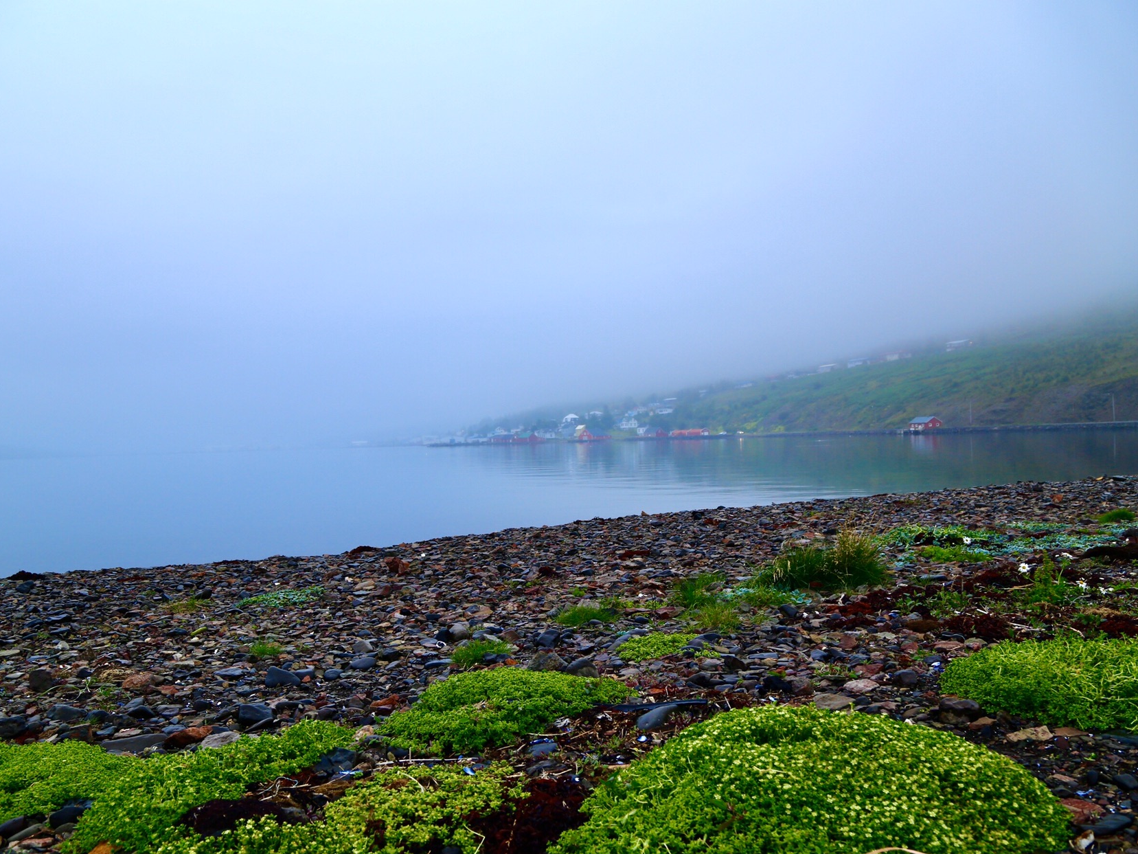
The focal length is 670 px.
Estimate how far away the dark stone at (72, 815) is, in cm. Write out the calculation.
Endpoints: (48, 819), (89, 809)
Physical span ≈ 26.8 cm
Span in pixels = √((89 - 48)² + (819 - 809)²) = 42 px
Depth = focal length × physical span / span in pixels = 670 × 26.8 / 42 = 427.5 cm
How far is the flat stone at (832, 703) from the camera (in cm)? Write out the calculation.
Endpoints: (812, 702), (853, 702)
Physical span ≈ 31.8 cm
Span in pixels = 853 - 812 = 41 px
Depth = focal length × physical span / span in pixels = 670 × 31.8 / 41 = 519.7 cm
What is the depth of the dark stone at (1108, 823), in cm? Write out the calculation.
Endpoints: (1093, 832), (1130, 815)
Physical span ≈ 20.2 cm
Span in pixels = √((1130 - 1093)² + (832 - 815)²) = 41 px
Depth = focal length × physical span / span in pixels = 670 × 20.2 / 41 = 330.1 cm
